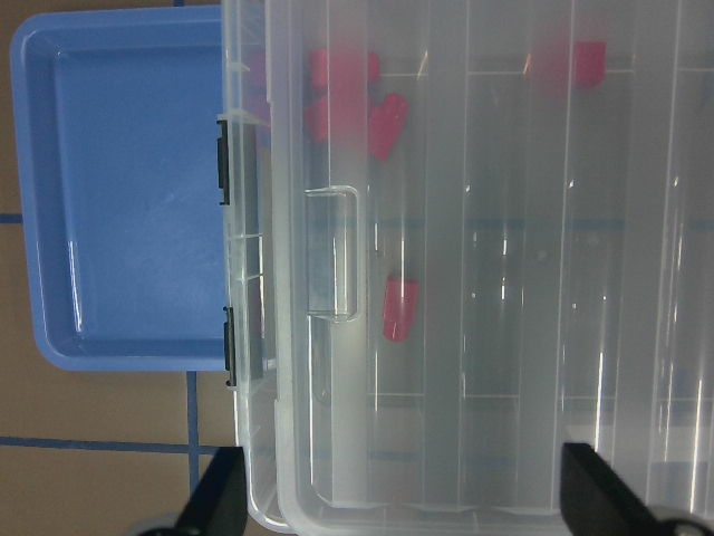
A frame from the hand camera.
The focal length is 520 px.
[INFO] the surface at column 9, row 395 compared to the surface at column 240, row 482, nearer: The surface at column 240, row 482
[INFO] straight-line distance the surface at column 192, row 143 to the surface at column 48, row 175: 13.7 cm
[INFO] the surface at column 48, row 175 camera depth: 48.0 cm
